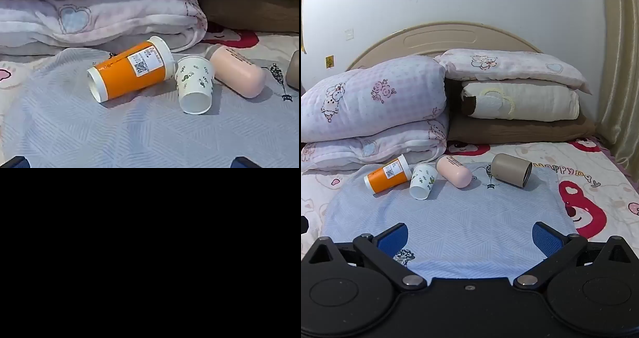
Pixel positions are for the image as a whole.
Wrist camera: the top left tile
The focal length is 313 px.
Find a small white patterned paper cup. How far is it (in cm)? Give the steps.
Location: (194, 84)
Edges: (194, 56), (194, 114)
Size in the image = 114 − 56 = 58 px
Actual size ≈ 9.9 cm
Distance from the camera = focal length × actual size ÷ size in the image = 313 × 9.9 ÷ 58 = 53.4 cm
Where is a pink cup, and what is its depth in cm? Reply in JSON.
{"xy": [238, 73], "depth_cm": 52.6}
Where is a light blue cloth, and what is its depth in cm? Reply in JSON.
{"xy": [132, 146], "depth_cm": 44.8}
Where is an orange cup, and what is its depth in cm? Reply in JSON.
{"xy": [129, 72], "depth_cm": 50.4}
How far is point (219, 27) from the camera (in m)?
0.783
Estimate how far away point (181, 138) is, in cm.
46.4
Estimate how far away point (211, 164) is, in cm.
42.5
